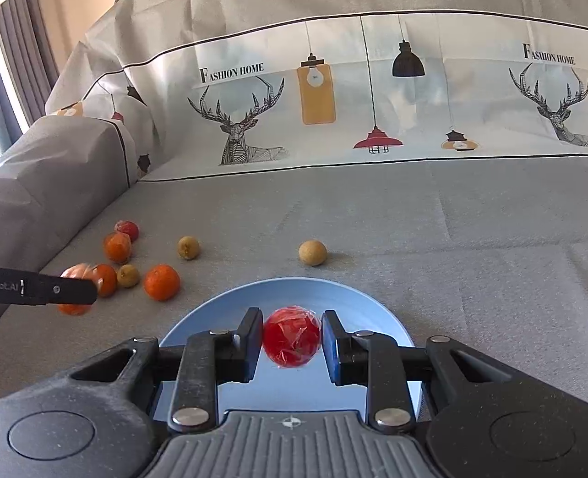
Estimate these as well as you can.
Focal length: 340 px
Depth-wise, of the spot at 153,318 and the spot at 514,337, the nearer is the spot at 514,337.
The depth at the spot at 418,184 is 0.431 metres.
The z-distance from the camera to the spot at 103,183 is 0.496 metres.
Looking through the camera, the spot at 469,79 is about 0.502 metres away.
